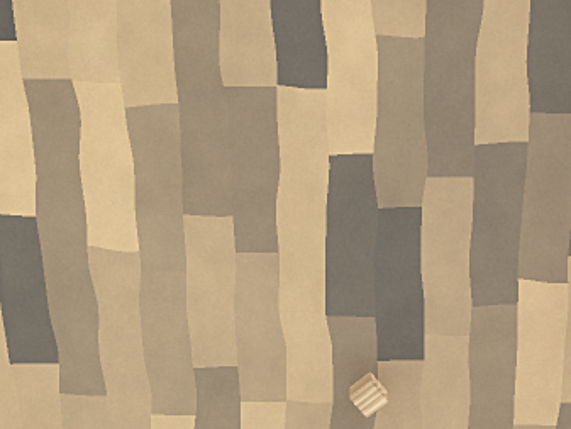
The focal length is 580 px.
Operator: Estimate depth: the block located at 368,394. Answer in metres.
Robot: Approximately 0.43 metres.
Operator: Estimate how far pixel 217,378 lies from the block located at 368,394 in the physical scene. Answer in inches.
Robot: I'd say 5 inches.
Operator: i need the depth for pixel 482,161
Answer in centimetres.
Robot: Approximately 42 centimetres.
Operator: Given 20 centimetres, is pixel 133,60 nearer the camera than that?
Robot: nope
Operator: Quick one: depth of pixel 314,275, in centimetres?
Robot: Its depth is about 44 centimetres.
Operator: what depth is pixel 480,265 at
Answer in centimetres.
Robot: Approximately 43 centimetres.
